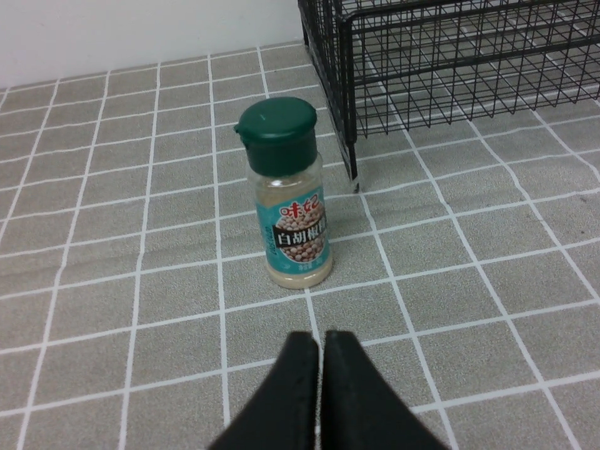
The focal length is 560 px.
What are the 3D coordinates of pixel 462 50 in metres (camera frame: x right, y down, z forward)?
(0.142, -0.152, 0.495)

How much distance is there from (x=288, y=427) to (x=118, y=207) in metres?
0.337

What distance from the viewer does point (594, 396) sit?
0.814 ft

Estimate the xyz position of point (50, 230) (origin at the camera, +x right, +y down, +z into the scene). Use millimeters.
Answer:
(-165, 4, 378)

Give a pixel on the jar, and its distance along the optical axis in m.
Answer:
(290, 200), 0.273 m

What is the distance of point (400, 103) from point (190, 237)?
0.202 m

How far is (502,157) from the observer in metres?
0.382

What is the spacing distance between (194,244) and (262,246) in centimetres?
4.4

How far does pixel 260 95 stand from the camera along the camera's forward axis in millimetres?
484

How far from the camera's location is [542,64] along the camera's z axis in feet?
1.545

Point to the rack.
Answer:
(469, 57)

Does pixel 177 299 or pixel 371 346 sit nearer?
pixel 371 346

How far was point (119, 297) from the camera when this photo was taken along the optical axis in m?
0.326

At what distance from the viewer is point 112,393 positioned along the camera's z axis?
278mm

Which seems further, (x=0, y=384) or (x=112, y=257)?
(x=112, y=257)

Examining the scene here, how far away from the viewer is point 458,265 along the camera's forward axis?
314 mm

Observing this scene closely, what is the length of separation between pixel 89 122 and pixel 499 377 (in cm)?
38.3

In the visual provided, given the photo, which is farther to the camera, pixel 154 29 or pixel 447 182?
pixel 154 29

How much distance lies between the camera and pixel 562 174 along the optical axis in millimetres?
363
